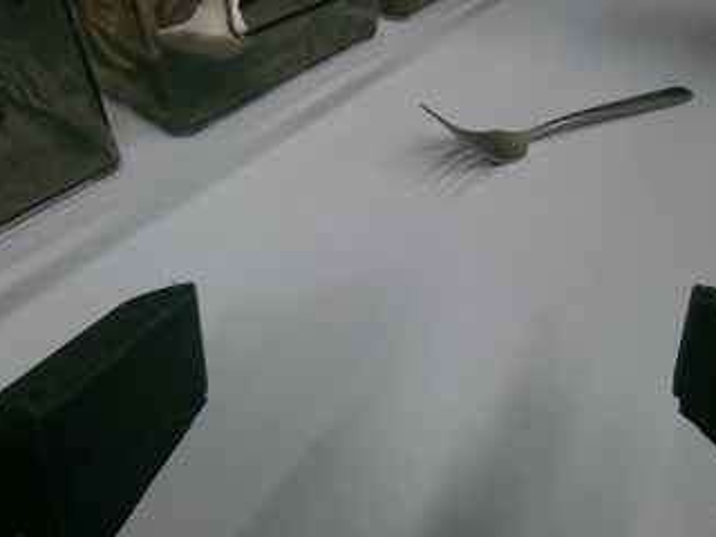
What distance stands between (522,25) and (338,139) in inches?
7.25

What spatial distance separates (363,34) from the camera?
278 mm

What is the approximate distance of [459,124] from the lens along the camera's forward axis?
0.23 m

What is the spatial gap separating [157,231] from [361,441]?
0.341 ft

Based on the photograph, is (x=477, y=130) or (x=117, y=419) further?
(x=477, y=130)

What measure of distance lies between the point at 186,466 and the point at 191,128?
0.467 ft

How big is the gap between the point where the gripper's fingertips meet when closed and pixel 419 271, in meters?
0.06

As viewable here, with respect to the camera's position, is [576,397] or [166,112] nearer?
[576,397]

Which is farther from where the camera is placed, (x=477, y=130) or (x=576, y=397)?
(x=477, y=130)

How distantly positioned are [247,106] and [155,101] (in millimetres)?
42

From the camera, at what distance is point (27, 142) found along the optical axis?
6.47 inches

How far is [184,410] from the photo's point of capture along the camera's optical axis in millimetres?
84

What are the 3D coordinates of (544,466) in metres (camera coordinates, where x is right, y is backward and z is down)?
(0.052, -0.130, 0.055)

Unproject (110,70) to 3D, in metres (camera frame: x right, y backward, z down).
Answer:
(-0.102, -0.210, -0.083)

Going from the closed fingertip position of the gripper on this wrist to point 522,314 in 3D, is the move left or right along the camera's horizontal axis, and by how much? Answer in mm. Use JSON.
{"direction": "right", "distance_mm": 38}

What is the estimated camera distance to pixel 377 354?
151 millimetres

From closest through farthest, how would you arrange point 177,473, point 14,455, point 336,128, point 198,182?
point 14,455, point 177,473, point 198,182, point 336,128

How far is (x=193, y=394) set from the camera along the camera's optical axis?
8.6 centimetres

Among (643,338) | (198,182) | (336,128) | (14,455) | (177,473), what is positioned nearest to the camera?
(14,455)

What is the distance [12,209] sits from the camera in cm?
17.2

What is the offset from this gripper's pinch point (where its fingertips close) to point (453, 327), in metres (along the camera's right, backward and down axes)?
(0.013, -0.046, 0.012)

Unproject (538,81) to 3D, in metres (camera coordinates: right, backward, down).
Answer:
(0.103, -0.268, -0.106)

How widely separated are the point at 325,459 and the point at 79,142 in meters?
0.14

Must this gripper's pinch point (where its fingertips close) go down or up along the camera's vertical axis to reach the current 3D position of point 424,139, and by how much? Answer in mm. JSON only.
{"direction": "up", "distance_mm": 67}

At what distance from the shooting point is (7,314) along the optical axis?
0.502 ft

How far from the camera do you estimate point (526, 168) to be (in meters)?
0.21

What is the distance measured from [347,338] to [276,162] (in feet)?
0.30
